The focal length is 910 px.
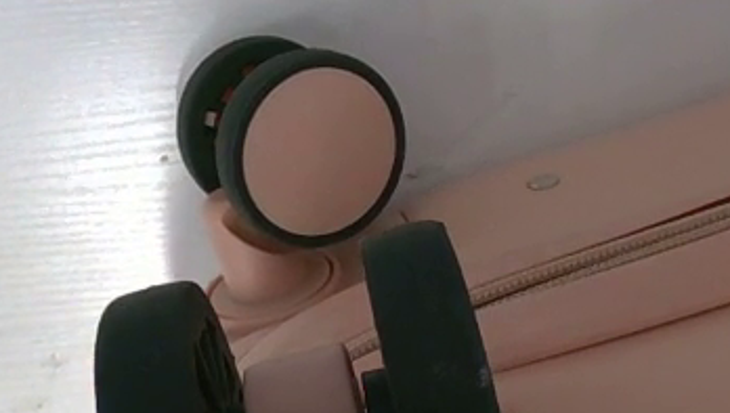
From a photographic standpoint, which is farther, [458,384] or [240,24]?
[240,24]

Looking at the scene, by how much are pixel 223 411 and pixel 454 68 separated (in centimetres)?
20.5

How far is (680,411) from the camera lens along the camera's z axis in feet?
0.647

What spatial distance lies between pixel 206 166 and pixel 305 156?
0.045m

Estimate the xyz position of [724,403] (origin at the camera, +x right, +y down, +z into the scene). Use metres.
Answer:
(0.080, 0.044, 0.197)

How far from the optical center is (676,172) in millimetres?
266

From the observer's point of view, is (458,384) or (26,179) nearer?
(458,384)

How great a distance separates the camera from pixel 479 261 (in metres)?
0.247

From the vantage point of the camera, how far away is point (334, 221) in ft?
0.845

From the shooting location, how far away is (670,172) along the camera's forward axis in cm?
26.7

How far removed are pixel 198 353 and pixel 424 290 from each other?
0.030 meters

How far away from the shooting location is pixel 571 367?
0.210 m

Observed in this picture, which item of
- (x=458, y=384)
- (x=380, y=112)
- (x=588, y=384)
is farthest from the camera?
(x=380, y=112)

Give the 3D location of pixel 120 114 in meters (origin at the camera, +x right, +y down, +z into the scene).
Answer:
(-0.077, -0.028, 0.291)

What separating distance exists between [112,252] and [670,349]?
18.6cm

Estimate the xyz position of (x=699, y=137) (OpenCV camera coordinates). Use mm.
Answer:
(103, -20, 285)

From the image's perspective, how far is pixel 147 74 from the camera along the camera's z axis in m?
0.288

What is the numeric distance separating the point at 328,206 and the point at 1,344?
0.140 m

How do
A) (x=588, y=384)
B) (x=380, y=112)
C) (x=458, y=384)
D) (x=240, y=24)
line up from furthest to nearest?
1. (x=240, y=24)
2. (x=380, y=112)
3. (x=588, y=384)
4. (x=458, y=384)

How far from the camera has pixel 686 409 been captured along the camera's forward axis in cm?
19.8

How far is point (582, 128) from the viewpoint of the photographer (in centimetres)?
31.9

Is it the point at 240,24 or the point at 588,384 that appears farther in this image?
the point at 240,24

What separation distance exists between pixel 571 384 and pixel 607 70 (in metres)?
0.141
